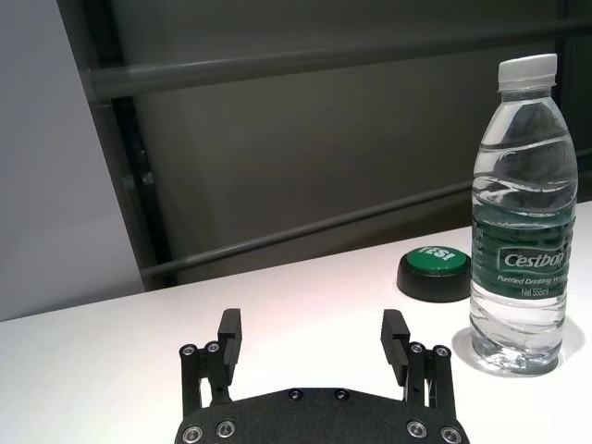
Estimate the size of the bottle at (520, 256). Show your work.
Actual size ~ 23.4 cm
Opposite edges: (513, 374), (533, 56)
Size in the image = sqrt((533 - 513)**2 + (374 - 56)**2) = 319 px
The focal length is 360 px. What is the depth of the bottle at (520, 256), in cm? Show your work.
Distance from the camera = focal length * actual size / size in the image = 360 * 23.4 / 319 = 26.4 cm
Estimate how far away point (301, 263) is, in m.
0.552
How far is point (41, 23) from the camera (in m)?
0.448
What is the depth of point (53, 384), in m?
0.362
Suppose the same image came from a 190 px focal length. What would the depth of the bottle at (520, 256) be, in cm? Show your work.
Distance from the camera = focal length * actual size / size in the image = 190 * 23.4 / 319 = 13.9 cm
